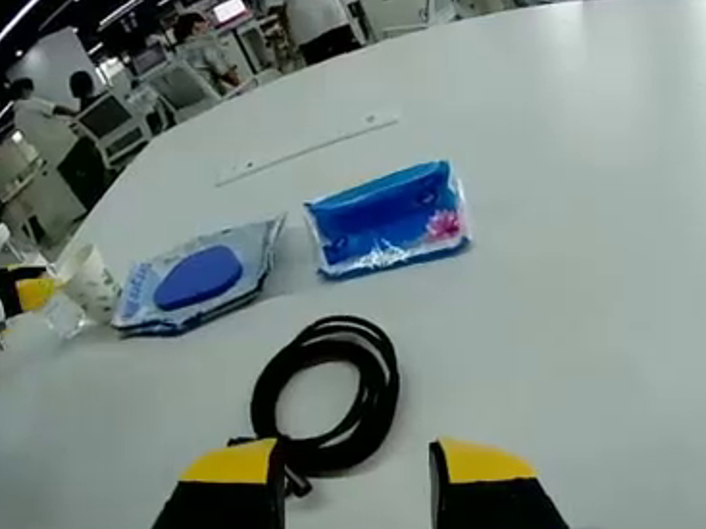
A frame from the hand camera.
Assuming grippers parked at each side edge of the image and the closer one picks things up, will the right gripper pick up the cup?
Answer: No.
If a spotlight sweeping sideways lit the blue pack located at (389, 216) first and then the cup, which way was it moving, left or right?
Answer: Left.
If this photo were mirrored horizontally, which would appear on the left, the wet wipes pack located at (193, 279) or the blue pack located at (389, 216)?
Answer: The blue pack.
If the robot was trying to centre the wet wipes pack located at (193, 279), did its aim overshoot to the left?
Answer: No.
